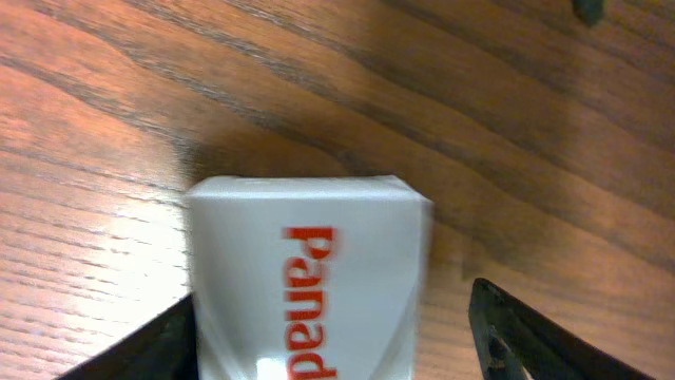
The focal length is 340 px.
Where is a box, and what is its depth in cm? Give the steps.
Location: (310, 244)
Edges: (191, 278), (422, 278)
Size in pixels = 422 - 191 = 231 px
Real size ≈ 5.4 cm
Depth = focal length * real size / size in pixels = 340 * 5.4 / 231 = 7.9 cm
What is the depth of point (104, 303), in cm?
9.5
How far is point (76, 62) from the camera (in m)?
0.083
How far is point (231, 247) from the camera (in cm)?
7.5
